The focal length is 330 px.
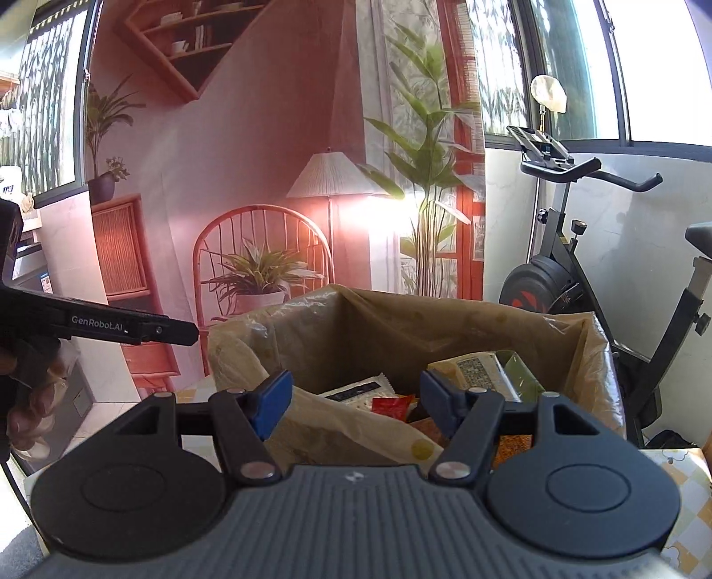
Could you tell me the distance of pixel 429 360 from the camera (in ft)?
1.100

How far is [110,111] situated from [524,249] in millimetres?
1696

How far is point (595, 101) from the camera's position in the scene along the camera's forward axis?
99.9cm

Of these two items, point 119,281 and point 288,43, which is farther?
point 119,281

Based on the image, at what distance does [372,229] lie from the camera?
93.3 centimetres

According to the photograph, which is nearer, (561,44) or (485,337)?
(485,337)

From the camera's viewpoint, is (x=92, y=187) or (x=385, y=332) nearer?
(x=385, y=332)

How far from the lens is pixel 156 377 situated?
0.933 metres

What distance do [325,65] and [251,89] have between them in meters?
0.213

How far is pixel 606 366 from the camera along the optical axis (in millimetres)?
175

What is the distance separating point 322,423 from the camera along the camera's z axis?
0.165 meters

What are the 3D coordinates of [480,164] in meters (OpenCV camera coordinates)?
(0.391, -0.400, 0.924)

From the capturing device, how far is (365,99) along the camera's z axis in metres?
0.808

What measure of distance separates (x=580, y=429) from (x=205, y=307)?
3.210 feet

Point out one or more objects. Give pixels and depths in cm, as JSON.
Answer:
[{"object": "box", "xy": [401, 321], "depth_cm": 35.7}]

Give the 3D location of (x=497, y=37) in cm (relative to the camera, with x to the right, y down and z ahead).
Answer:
(72.3, -129.1, 119.0)

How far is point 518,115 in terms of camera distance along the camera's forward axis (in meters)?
1.332

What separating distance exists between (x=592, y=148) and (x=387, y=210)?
99.3 centimetres
